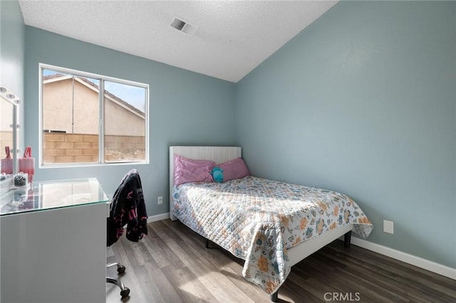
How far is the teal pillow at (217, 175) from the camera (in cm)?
303.9
